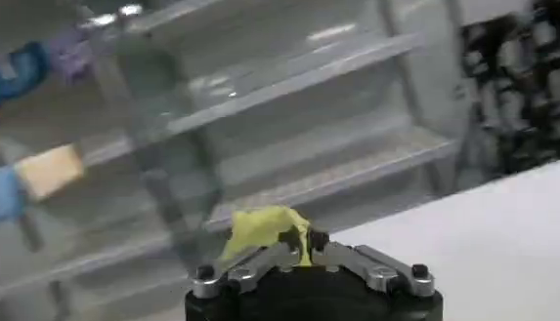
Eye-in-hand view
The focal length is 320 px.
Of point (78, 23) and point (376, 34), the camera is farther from point (376, 34).
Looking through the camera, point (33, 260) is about 147 centimeters away.
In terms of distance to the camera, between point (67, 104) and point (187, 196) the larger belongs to point (67, 104).
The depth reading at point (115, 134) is 144 centimeters.
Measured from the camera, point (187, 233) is 104 centimeters away.
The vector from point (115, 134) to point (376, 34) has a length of 122 centimeters.
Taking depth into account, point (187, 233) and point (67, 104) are 89 centimeters apart.
